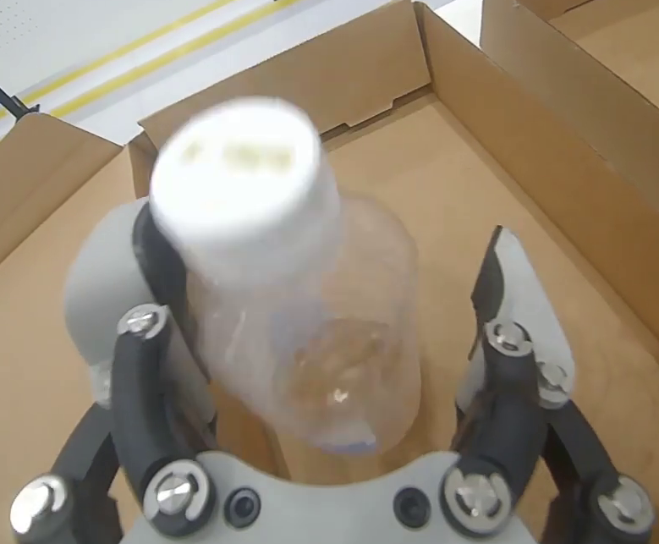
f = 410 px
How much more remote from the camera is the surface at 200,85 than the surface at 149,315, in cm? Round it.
~161 centimeters
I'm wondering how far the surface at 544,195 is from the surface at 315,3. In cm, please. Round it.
~198 centimeters
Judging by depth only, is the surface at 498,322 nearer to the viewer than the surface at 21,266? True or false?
true
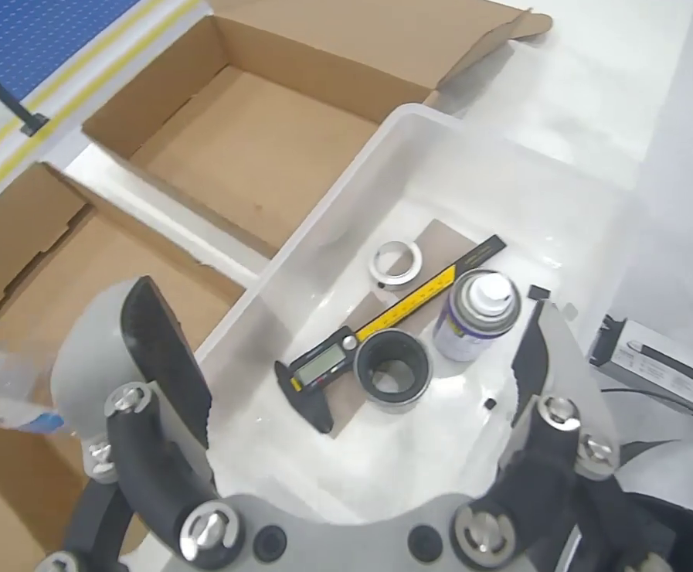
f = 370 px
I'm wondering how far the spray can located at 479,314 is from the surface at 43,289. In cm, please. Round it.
~44 centimeters
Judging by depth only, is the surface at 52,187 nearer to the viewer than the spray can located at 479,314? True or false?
false
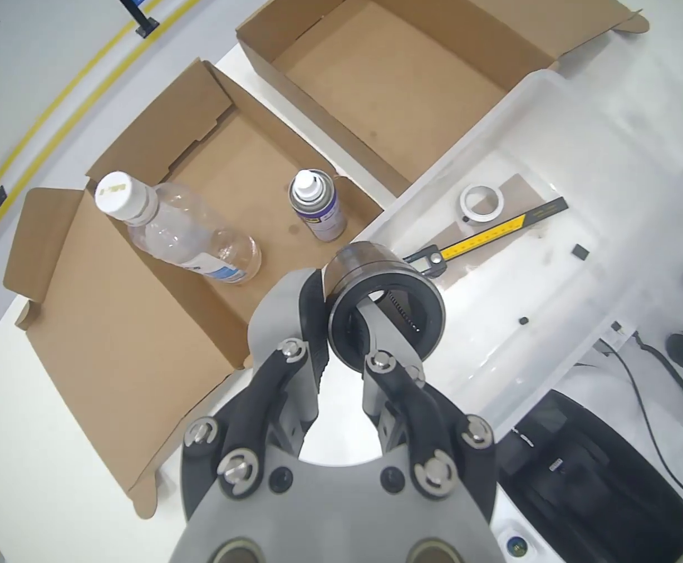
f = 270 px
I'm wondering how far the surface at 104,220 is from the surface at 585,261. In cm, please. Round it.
~57 centimeters
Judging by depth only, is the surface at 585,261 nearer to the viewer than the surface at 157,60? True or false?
true
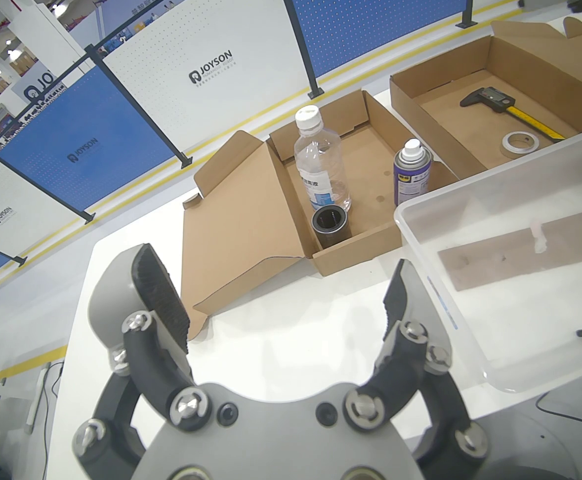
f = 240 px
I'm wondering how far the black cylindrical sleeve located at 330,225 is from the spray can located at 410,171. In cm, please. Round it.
~12 centimeters
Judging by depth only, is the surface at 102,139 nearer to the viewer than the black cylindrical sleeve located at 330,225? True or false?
false
